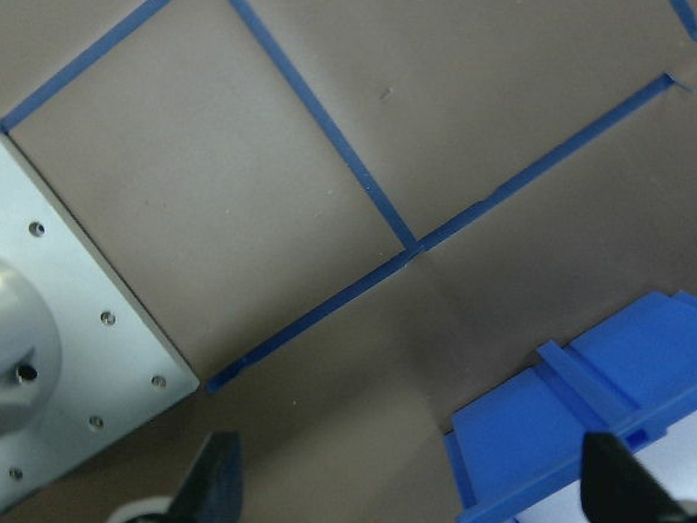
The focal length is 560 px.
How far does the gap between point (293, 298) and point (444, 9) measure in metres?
0.223

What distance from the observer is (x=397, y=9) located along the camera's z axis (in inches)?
14.59

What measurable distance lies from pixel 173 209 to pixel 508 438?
272 millimetres

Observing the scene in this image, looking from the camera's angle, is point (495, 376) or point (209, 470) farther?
point (495, 376)

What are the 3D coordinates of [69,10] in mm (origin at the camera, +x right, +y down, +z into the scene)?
(-189, -170, 378)

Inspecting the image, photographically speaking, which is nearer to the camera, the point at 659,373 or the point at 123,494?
the point at 659,373

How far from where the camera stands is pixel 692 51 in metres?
0.368

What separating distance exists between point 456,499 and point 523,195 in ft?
0.775

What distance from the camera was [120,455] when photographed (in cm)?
42.9

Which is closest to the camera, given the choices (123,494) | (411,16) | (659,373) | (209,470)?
(209,470)

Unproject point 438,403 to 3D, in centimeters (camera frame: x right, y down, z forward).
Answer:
(6.7, 10.6, 41.4)

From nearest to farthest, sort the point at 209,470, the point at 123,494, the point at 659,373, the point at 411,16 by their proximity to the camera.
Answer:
the point at 209,470
the point at 659,373
the point at 411,16
the point at 123,494

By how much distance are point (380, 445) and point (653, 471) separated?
19.4 cm

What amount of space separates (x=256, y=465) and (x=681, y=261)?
0.347 metres

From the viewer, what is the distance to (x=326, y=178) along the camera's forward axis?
1.279 feet

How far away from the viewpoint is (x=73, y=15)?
37.8cm

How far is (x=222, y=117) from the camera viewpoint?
1.264ft

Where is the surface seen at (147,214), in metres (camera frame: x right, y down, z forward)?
(-0.143, -0.033, 0.398)

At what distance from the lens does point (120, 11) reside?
1.237 feet

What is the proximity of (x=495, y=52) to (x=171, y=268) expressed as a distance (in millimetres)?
271

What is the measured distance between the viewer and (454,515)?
0.429 meters

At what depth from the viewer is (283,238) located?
398 mm
